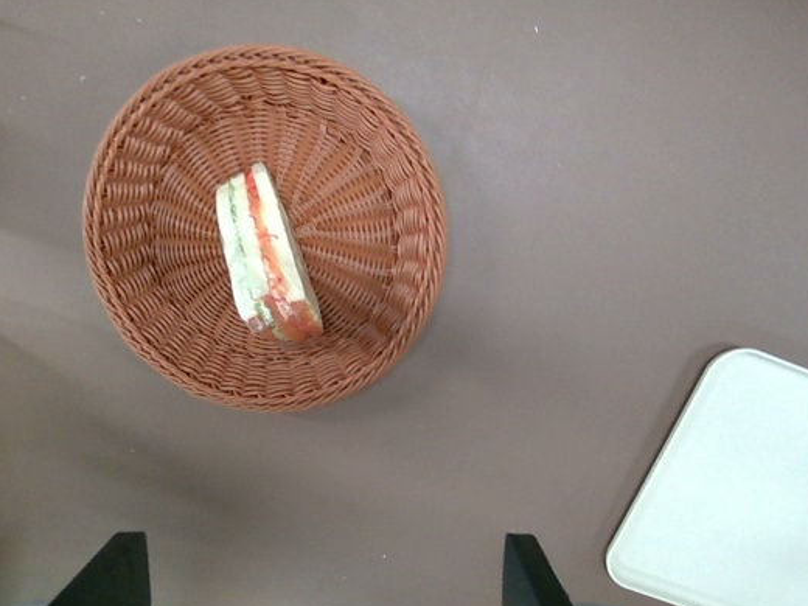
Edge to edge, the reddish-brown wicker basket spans 294 mm.
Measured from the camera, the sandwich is 451 mm away.
